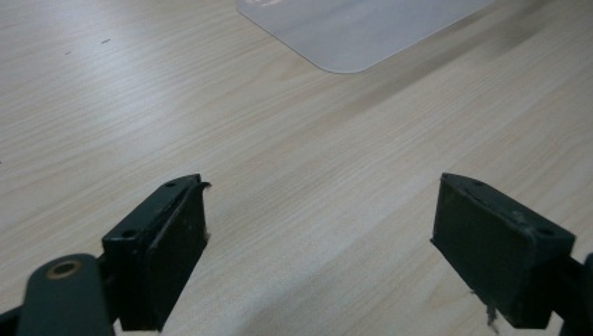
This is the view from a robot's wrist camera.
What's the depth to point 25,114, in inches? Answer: The camera sees point 25,114 at a depth of 8.5 inches.
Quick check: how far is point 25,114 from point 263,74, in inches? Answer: Taking depth into account, point 25,114 and point 263,74 are 6.8 inches apart.
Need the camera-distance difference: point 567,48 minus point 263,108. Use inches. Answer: How much farther point 567,48 is than point 263,108 from the camera: 2.0 inches.
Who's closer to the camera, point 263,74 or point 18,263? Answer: Between point 263,74 and point 18,263, the lens is nearest to point 18,263.
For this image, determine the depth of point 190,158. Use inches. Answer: In camera coordinates, point 190,158 has a depth of 7.4 inches.
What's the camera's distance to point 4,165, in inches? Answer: The depth at point 4,165 is 7.3 inches.
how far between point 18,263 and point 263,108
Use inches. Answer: The 3D distance between point 18,263 and point 263,108 comes to 6.3 inches.
